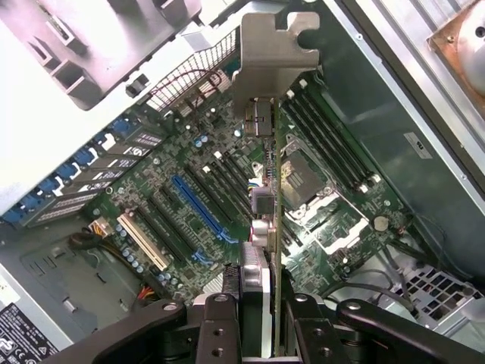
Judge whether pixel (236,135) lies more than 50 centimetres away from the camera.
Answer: no
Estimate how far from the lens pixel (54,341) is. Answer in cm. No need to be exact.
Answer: Somewhere near 24 centimetres.
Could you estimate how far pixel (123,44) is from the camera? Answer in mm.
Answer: Maybe 378 millimetres.
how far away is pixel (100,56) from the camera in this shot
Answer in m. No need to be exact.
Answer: 0.38 metres from the camera.
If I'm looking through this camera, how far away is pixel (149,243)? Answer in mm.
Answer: It's about 372 millimetres away.
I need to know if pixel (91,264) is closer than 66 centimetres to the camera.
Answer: yes
